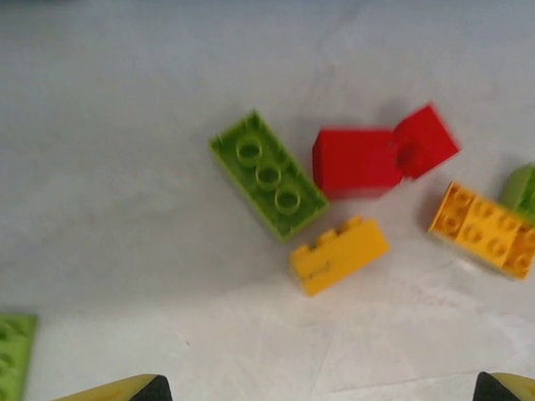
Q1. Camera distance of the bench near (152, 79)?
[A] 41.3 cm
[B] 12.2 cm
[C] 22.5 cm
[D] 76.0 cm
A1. [C]

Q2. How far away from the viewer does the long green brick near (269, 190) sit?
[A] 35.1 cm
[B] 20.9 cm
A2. [B]

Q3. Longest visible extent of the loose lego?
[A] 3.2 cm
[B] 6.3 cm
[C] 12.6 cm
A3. [B]

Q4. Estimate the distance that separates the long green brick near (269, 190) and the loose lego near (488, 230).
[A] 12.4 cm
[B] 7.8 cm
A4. [A]

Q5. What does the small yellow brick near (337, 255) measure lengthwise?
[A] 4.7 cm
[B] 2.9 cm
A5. [A]

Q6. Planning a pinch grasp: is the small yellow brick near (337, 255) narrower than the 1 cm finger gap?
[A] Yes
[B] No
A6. [B]

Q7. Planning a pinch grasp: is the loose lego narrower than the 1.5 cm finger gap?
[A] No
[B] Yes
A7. [A]

